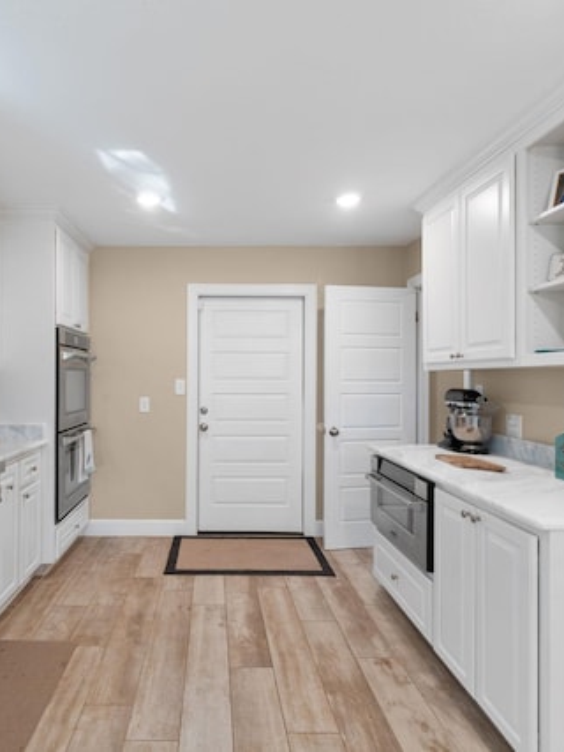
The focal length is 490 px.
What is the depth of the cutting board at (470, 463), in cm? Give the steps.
Opposite edges: (435, 457), (505, 468)
Physical size ~ 35.8 cm
Size in the image = sqrt((505 - 435)**2 + (468 - 457)**2) = 71 px
Distance from the camera = focal length * physical size / size in the image = 490 * 35.8 / 71 = 247.1 cm
